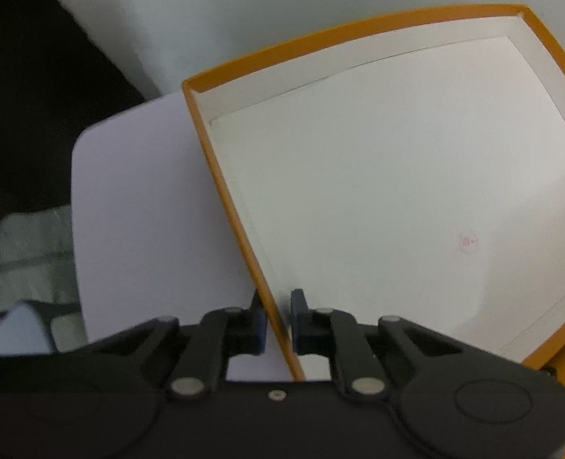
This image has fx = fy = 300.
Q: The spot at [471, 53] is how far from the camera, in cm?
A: The spot at [471, 53] sits about 16.5 centimeters away.
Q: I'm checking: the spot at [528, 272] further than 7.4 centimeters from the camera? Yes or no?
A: yes
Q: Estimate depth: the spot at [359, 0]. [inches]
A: About 21.3 inches from the camera.
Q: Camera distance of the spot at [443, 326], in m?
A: 0.167 meters from the camera.
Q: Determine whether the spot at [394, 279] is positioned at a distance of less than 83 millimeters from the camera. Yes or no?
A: no
